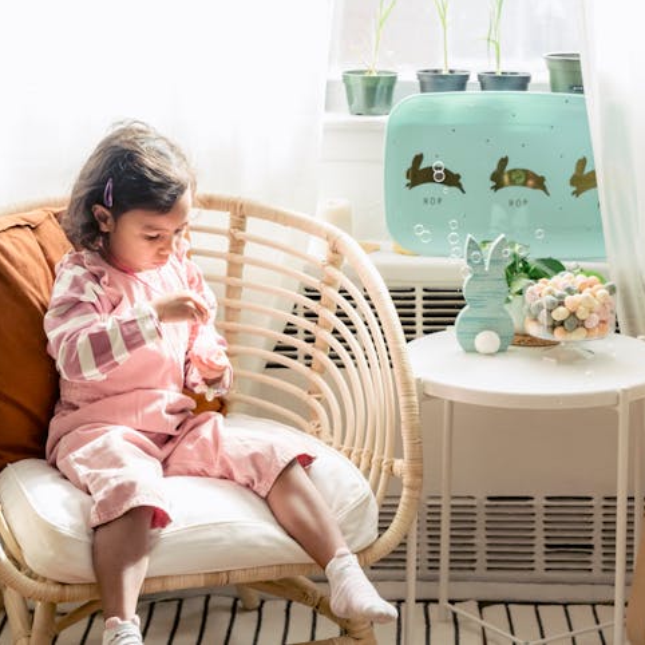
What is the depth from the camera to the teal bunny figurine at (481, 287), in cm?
223.6
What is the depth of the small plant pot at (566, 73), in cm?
262.9
